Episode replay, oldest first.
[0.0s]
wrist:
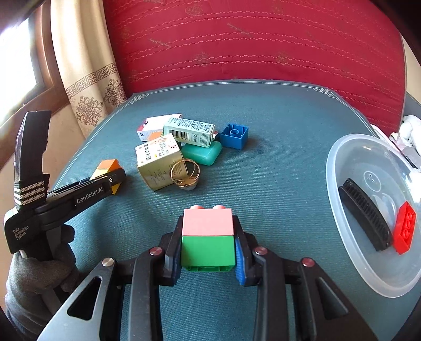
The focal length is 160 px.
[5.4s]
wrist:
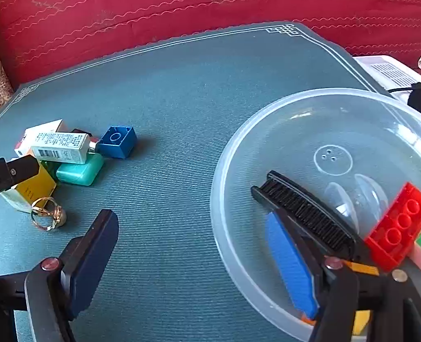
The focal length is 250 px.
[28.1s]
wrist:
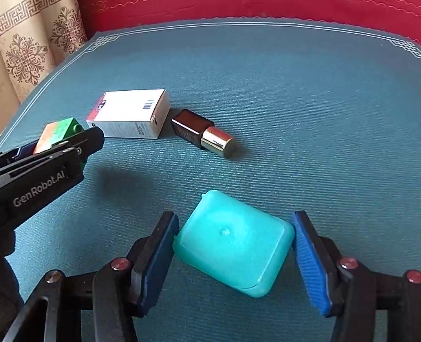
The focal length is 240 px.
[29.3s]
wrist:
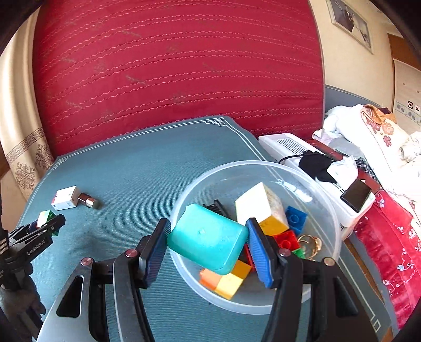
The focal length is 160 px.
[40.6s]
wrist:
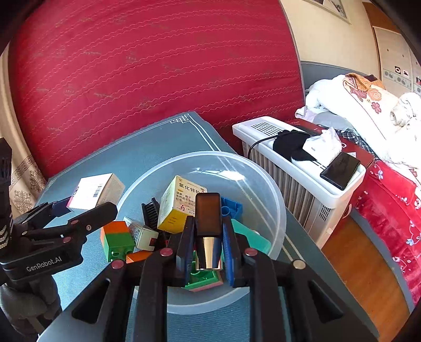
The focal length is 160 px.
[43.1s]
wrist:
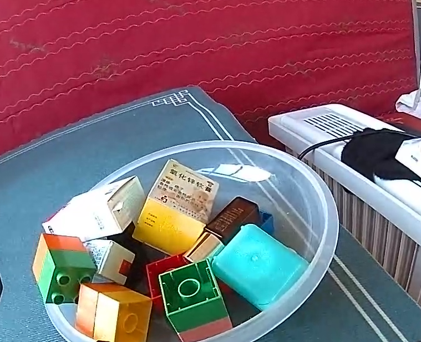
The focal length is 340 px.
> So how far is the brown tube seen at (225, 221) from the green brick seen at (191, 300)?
approximately 0.060 m
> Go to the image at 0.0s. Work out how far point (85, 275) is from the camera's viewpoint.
approximately 0.122 m
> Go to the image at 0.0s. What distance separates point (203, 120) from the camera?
approximately 0.290 m
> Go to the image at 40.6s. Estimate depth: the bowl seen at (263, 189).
approximately 0.193 m
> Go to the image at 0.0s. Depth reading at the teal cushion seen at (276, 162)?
approximately 0.193 m
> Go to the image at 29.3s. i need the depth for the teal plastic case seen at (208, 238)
approximately 0.098 m
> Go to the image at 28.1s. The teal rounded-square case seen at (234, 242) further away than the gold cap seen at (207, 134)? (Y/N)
N
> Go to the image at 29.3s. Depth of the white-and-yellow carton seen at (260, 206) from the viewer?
approximately 0.165 m
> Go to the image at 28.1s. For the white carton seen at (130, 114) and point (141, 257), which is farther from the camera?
the white carton seen at (130, 114)
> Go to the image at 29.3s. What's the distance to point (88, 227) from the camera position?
approximately 0.223 m
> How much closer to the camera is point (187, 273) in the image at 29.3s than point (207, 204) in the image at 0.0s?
0.029 m
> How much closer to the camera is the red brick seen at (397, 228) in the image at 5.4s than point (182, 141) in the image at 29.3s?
0.309 m
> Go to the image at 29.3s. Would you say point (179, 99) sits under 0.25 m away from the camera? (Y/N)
N
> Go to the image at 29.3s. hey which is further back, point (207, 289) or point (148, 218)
point (148, 218)
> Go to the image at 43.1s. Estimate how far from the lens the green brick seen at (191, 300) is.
approximately 0.174 m
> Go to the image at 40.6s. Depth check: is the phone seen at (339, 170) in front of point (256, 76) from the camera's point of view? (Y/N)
Y
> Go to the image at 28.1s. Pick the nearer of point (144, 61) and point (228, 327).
point (228, 327)
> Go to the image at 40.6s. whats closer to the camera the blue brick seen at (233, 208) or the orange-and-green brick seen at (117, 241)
the orange-and-green brick
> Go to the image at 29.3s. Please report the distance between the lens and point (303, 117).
approximately 0.788 m
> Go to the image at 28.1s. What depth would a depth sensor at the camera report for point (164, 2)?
approximately 0.473 m
